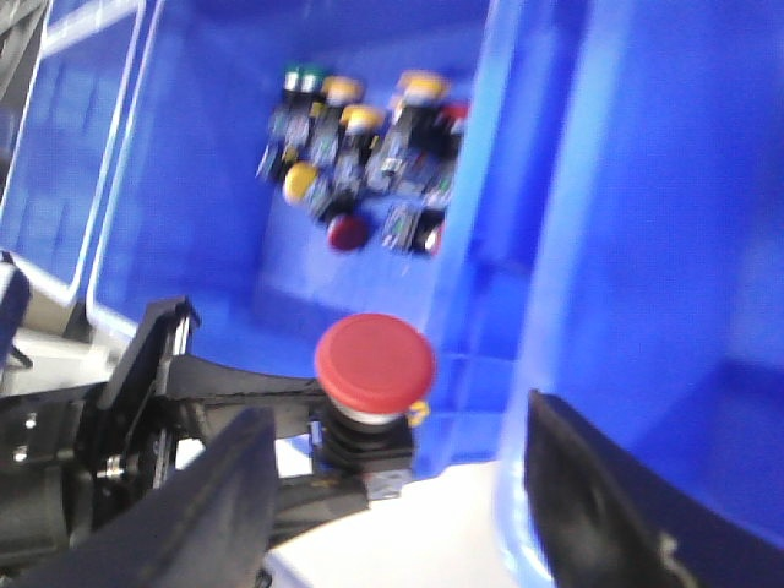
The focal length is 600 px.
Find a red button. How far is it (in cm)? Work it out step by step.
Location: (374, 360)
Edges: (315, 363), (435, 363)
Span in the image = 435 - 315 = 120 px
Actual span: about 3.8 cm
Depth = focal length * actual span / span in the image = 600 * 3.8 / 120 = 19.0 cm
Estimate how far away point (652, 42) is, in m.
0.217
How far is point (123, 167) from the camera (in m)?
0.557
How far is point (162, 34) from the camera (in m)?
0.571
